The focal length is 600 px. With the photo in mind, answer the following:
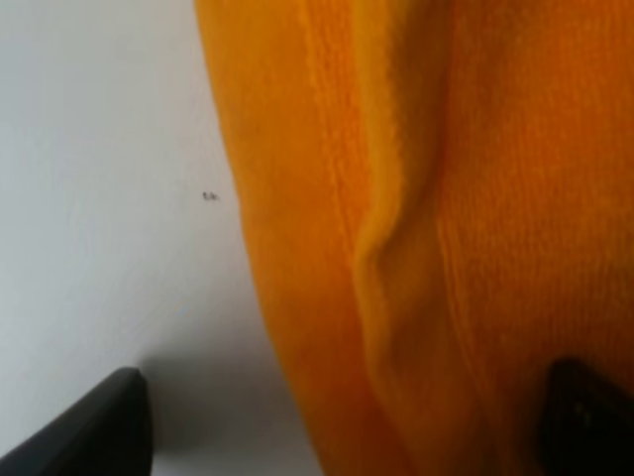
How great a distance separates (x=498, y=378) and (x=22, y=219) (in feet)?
0.330

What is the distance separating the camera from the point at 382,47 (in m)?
0.098

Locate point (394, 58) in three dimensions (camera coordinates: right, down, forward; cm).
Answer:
(1.3, -2.9, 9.8)

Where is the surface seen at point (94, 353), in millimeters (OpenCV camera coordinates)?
(-47, 25, 129)

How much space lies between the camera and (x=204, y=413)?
13.3 cm

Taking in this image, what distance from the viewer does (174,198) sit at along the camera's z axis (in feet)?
0.414

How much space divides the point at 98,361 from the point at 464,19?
0.099 m

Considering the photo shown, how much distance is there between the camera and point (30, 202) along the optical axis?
126 millimetres

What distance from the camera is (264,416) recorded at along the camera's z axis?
0.134 m

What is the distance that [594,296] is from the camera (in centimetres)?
10.9

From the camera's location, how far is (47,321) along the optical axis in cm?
12.8

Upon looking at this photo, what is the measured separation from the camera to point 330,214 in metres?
0.108

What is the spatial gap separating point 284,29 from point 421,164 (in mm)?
33

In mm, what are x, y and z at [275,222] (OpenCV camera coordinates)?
(-8, -2, 112)

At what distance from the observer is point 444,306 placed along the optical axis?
11.0 cm

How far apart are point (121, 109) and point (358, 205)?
5.4 centimetres

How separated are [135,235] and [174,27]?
1.70 inches

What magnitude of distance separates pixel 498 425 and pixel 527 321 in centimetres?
2.1
